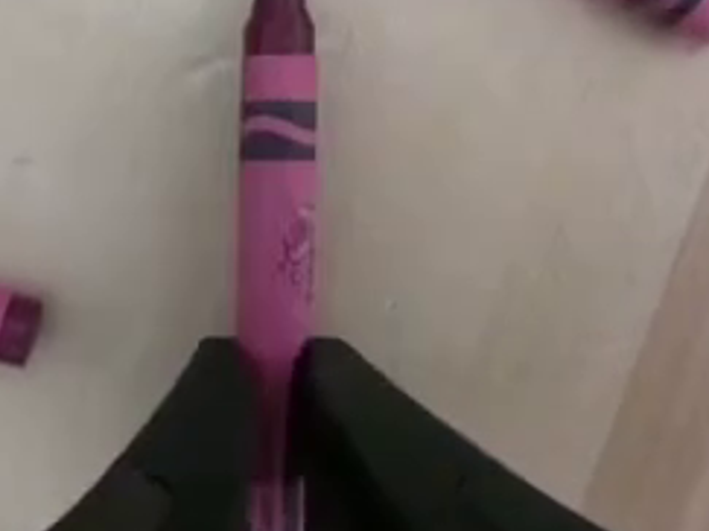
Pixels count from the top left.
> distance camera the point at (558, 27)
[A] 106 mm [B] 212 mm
A
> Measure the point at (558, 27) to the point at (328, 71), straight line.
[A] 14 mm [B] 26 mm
B
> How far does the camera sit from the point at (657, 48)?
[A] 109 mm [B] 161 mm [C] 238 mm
A
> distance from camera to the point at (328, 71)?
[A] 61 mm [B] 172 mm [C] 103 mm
C
